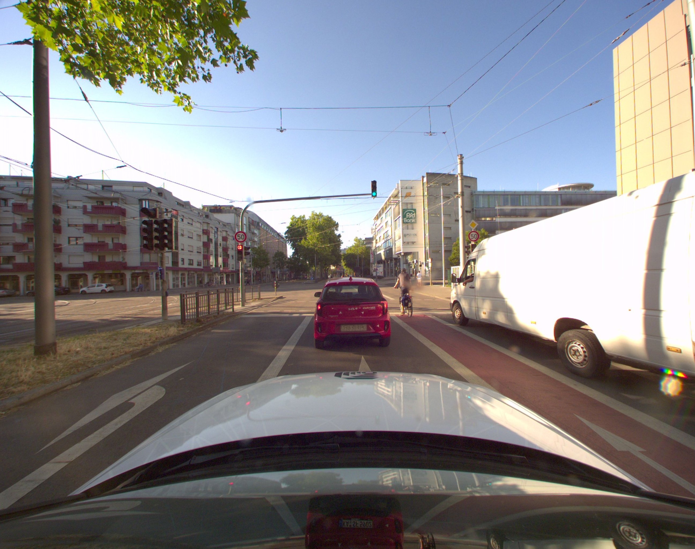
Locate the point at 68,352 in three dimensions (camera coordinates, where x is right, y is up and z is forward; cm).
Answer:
(-519, -144, 475)

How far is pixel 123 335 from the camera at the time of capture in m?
6.39

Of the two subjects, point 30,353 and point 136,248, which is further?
point 136,248

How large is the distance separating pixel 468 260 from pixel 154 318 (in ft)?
40.6

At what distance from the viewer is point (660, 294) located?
2881mm

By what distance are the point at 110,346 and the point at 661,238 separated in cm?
882

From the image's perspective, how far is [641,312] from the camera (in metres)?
3.06

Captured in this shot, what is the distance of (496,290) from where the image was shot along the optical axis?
5.89m

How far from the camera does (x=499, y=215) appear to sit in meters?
65.4

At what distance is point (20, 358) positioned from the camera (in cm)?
460

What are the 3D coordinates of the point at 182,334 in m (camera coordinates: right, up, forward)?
(-4.28, -1.54, 6.56)

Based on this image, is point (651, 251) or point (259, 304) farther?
point (259, 304)

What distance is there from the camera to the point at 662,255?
2.89 meters

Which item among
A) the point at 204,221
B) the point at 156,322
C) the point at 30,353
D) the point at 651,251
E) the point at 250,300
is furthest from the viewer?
the point at 204,221

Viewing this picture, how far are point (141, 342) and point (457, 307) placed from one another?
321 inches

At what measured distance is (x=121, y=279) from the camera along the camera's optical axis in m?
47.2

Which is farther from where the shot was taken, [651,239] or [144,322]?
[144,322]

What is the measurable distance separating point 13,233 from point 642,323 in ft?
209

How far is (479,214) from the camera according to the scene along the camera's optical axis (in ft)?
211

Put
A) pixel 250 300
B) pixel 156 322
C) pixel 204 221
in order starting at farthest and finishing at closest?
1. pixel 204 221
2. pixel 250 300
3. pixel 156 322

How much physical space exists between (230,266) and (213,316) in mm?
71512

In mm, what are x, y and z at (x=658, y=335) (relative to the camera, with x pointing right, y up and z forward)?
(3398, -689, 2891)

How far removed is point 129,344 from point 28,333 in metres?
6.46
